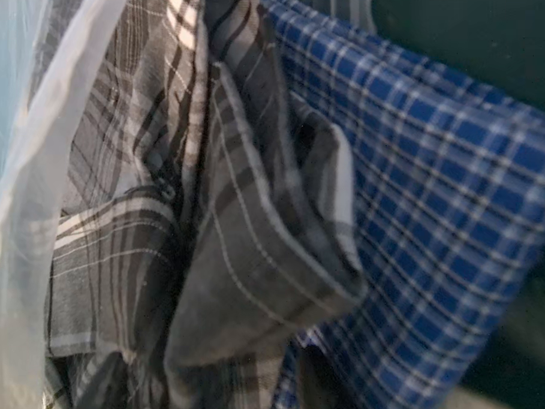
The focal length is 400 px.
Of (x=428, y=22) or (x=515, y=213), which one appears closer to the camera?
(x=515, y=213)

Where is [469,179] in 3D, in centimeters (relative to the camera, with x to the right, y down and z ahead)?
(3.3, -0.5, 7.7)

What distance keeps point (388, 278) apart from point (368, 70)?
0.130 ft

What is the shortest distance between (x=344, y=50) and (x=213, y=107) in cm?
3.1

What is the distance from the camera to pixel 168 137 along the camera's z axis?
0.309 feet

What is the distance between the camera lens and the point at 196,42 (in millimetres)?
81

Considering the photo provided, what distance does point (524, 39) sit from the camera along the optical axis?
0.088 metres

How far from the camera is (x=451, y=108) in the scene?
0.253 ft

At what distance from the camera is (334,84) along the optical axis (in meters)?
0.091

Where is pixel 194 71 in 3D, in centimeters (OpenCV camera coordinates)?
(-1.7, -2.7, 8.4)

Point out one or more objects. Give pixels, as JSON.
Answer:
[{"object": "grey shirt", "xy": [246, 182]}]

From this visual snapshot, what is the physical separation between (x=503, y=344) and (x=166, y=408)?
0.071 metres

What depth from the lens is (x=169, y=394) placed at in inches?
3.09

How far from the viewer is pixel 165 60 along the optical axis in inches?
3.49

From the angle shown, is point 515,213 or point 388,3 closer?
point 515,213

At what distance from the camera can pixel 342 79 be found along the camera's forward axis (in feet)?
0.302
